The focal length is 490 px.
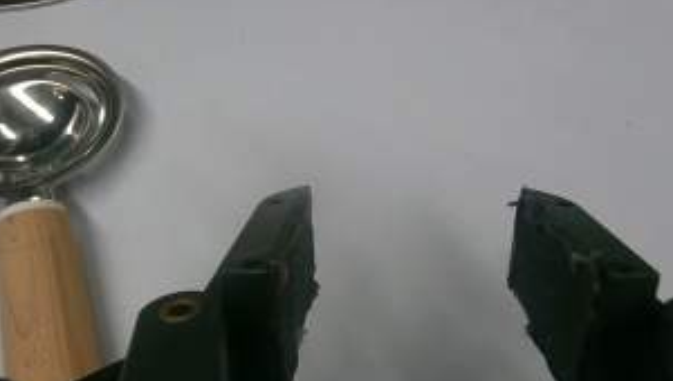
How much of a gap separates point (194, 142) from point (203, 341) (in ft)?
0.472

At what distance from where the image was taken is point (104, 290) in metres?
0.163

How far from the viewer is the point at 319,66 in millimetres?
220

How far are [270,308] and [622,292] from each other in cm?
5.1

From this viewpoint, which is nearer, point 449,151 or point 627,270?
point 627,270

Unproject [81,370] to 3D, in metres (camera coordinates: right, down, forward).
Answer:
(-0.068, 0.049, 0.133)

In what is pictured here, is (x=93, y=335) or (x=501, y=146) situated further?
(x=501, y=146)

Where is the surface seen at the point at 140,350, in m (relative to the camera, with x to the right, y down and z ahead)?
(-0.025, 0.020, 0.062)

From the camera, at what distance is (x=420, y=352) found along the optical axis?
0.151 m

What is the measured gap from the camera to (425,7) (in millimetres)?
243

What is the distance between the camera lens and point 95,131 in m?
0.189

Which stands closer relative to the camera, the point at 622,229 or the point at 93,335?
the point at 93,335

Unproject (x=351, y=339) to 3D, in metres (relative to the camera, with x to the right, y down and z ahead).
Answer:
(0.005, 0.047, 0.153)

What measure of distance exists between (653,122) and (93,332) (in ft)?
0.742

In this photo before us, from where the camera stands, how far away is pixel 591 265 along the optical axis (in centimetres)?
7.0

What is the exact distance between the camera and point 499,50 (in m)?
0.226

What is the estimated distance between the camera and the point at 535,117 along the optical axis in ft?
0.666

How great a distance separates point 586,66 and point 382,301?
5.93 inches

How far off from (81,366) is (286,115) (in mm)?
116

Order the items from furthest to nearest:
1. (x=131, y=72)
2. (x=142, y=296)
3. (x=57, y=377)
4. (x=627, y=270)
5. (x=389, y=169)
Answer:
(x=131, y=72)
(x=389, y=169)
(x=142, y=296)
(x=57, y=377)
(x=627, y=270)

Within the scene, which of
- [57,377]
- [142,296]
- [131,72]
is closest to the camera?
[57,377]

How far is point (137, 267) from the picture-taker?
16.7 centimetres

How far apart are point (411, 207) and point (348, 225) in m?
0.024
